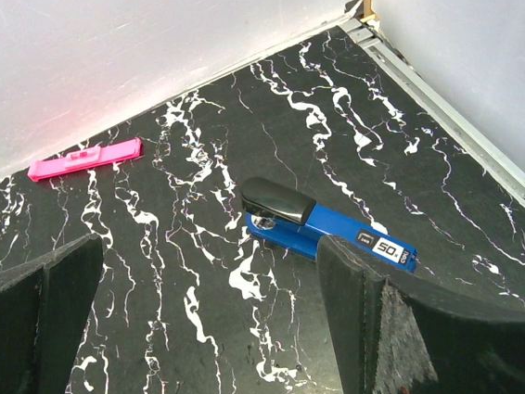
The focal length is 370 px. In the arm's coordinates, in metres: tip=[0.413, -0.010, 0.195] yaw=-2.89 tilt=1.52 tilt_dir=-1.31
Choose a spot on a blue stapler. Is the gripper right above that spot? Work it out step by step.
Blue stapler: at (285, 217)
Going straight down, the gripper lands at: (285, 348)
Gap right in the image ≈ 0.019 m
Gap up in the image ≈ 0.086 m
Image right, in the arm's axes = (cos(yaw), sin(yaw)) = (cos(-2.89), sin(-2.89)) = (-0.969, -0.249)
Image up, in the arm's axes = (-sin(yaw), cos(yaw)) = (0.249, -0.969)
Move = gap right × image right + gap up × image up = 0.019 × (-0.969, -0.249) + 0.086 × (0.249, -0.969) = (0.003, -0.088) m
Target = tip + move = (0.413, -0.010) + (0.003, -0.088) = (0.416, -0.098) m
Distance to move = √(0.003² + (-0.088)²) = 0.088 m
Lined up (within 0.02 m)? 0.088 ≥ 0.02, so no
